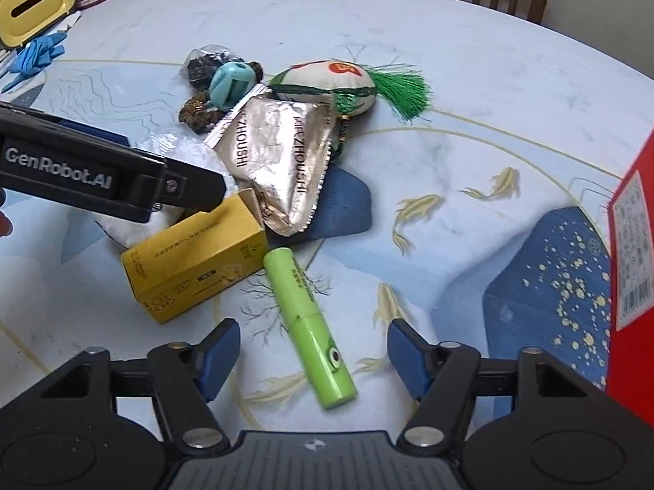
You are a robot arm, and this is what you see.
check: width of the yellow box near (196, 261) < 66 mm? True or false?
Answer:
true
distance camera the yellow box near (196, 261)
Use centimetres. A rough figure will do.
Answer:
17 cm
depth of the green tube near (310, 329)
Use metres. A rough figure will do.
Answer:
0.16 m
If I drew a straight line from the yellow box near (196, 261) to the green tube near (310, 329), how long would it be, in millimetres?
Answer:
61 mm
